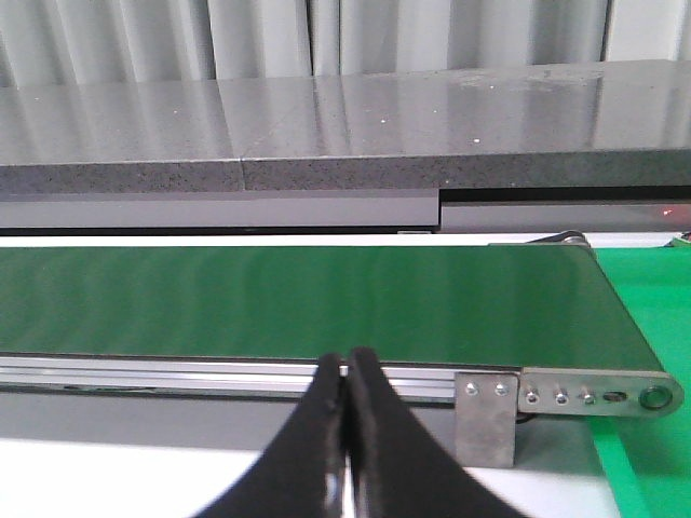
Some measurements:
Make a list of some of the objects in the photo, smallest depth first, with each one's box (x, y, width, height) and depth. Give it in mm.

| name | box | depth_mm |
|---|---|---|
| metal bracket | [455, 372, 63, 95] | 296 |
| bright green mat | [592, 248, 99, 270] | 472 |
| white curtain | [0, 0, 691, 86] | 1297 |

